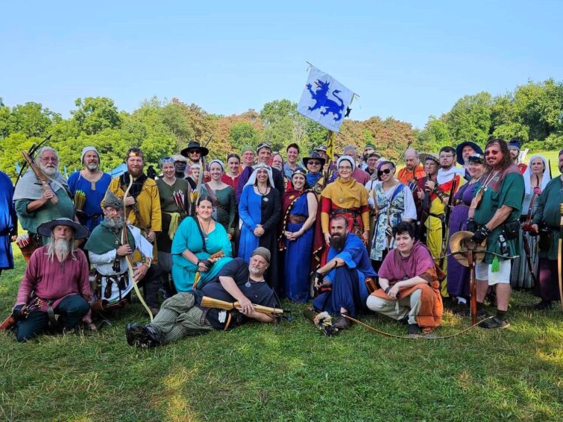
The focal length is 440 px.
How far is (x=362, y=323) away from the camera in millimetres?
4165

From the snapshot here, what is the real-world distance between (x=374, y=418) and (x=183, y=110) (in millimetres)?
51365

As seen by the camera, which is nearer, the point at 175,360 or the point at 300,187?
the point at 175,360

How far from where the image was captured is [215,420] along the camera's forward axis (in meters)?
2.72

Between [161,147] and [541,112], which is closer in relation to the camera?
[161,147]

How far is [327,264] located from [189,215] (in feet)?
6.32

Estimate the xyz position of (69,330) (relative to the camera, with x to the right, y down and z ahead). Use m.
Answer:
(-1.97, 1.11, 4.21)

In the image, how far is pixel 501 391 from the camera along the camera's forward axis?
9.53 feet

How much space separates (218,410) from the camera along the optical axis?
9.30 feet

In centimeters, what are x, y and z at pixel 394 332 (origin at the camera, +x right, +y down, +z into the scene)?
(107, 115, 415)

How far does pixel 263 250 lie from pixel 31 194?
248 centimetres

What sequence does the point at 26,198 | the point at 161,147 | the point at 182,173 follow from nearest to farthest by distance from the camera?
the point at 26,198, the point at 182,173, the point at 161,147

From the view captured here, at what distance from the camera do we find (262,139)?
51.2 metres

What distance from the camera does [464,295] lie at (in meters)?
4.84

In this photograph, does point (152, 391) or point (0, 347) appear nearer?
point (152, 391)

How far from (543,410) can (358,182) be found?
3293mm

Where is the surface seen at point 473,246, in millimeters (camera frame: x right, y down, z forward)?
(1821, 334, 4109)

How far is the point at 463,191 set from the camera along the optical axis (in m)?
4.54

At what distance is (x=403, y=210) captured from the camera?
193 inches

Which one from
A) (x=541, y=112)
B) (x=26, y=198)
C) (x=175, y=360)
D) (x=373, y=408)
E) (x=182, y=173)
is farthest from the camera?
(x=541, y=112)

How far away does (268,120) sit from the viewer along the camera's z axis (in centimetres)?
6052

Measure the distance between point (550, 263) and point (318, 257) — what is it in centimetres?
254

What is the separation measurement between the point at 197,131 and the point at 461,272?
48669 mm
